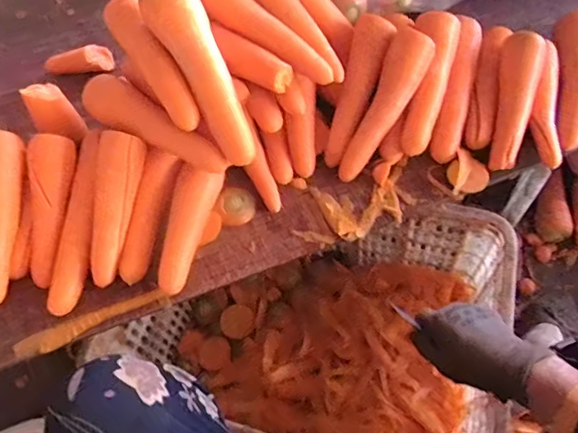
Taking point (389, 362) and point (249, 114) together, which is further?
point (389, 362)

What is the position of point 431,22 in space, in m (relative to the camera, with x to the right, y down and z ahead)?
(0.189, -0.257, 0.620)

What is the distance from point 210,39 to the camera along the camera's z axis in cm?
55.1

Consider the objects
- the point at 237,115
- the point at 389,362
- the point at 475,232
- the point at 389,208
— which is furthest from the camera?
the point at 389,362

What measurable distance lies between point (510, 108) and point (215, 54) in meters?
0.403

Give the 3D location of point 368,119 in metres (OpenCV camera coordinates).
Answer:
(0.104, -0.128, 0.626)

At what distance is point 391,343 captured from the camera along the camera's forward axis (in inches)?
30.26

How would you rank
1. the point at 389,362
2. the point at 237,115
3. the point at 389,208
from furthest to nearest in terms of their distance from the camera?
the point at 389,362 → the point at 389,208 → the point at 237,115

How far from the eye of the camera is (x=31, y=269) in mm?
586

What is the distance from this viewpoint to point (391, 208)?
61.4cm

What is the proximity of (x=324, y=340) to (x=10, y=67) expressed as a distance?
2.197 feet

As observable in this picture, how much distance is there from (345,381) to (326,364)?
0.164 ft

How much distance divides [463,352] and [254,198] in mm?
305

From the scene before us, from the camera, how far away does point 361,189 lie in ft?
2.070

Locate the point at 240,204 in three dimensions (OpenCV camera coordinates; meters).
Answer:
(-0.060, -0.016, 0.623)

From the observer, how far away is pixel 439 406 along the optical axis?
0.713 m

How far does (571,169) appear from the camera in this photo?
2.916 ft

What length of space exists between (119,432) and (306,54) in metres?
0.432

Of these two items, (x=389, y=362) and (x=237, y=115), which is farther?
(x=389, y=362)

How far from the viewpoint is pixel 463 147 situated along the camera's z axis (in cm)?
63.8

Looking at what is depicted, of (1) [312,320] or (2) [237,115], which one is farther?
(1) [312,320]

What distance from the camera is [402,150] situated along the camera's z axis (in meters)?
0.624

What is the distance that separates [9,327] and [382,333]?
0.506m
